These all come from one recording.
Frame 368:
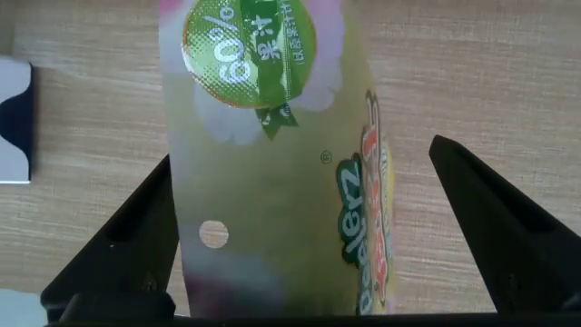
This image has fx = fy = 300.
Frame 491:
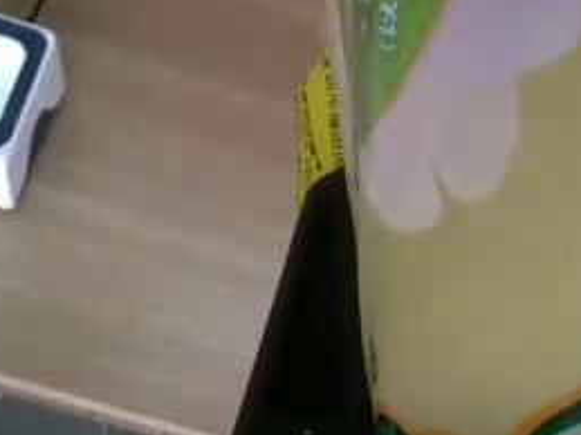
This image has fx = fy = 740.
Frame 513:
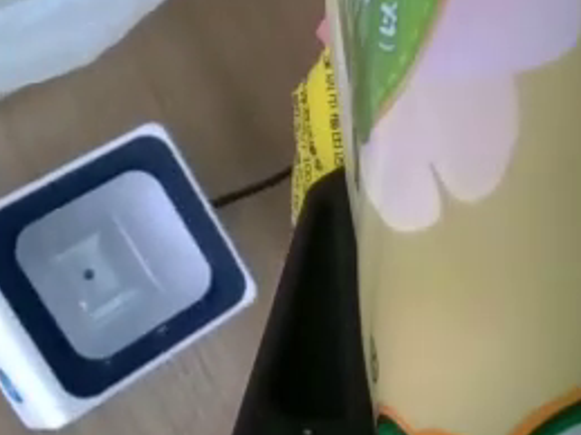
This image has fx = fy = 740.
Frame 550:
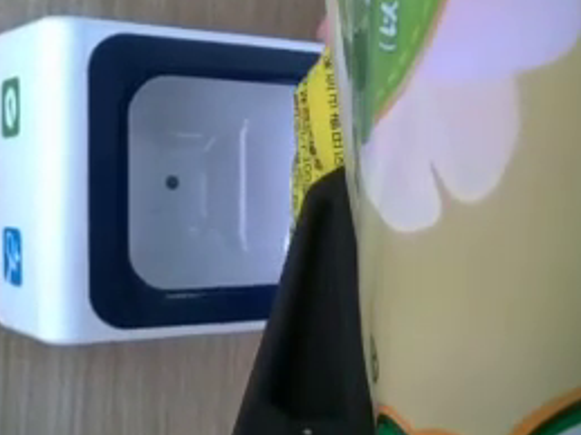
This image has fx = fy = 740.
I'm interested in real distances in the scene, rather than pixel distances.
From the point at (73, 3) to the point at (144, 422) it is 0.16 m.
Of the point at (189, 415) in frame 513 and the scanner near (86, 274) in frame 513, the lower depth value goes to the scanner near (86, 274) in frame 513.
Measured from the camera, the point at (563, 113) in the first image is 0.24 m away.
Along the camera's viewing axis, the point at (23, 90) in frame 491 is 0.51 m out.
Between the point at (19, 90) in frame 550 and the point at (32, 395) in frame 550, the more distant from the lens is the point at (32, 395) in frame 550.
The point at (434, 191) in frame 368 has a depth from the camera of 0.25 m.
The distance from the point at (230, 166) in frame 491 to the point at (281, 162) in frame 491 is 0.04 m.
